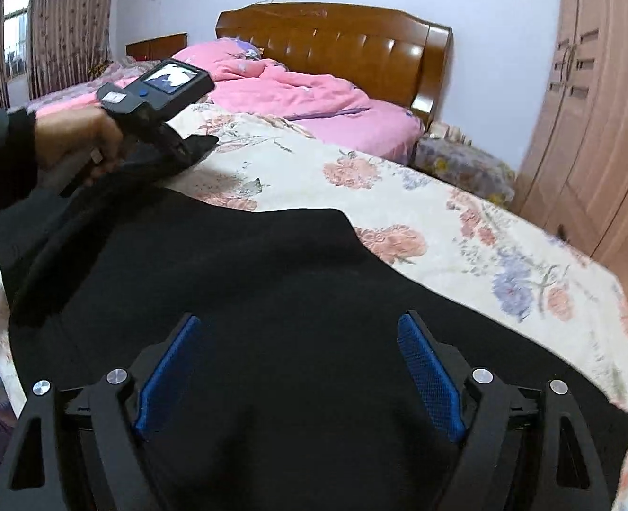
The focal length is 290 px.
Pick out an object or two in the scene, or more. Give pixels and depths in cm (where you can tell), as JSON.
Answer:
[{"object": "cloth-covered stand", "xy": [464, 163], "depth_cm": 123.8}, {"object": "wooden headboard", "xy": [337, 36], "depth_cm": 143.3}, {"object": "floral bedspread", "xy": [488, 250], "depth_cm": 32.3}, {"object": "wooden wardrobe", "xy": [605, 116]}, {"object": "crumpled pink quilt", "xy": [298, 87]}]

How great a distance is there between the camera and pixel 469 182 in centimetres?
126.0

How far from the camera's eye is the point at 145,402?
0.063m

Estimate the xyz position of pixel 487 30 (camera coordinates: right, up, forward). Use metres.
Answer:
(0.995, 1.231, 1.041)

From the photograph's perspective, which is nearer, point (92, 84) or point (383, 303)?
point (383, 303)

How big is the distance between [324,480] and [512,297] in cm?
26.4

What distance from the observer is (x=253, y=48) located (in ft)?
5.178

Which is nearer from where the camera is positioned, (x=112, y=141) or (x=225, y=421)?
(x=225, y=421)

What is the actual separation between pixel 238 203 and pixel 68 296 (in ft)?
0.720

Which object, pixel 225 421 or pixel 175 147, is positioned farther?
pixel 175 147

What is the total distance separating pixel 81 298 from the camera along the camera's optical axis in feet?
0.656

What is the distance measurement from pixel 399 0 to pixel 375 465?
200.5 centimetres

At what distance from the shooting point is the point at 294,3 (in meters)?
1.459

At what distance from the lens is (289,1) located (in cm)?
150.8

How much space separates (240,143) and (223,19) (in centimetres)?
223.4

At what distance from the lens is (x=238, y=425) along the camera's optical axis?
0.153 metres

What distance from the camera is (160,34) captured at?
2.236 meters

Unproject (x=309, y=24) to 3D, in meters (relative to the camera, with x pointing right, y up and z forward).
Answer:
(-0.009, 1.504, 1.478)
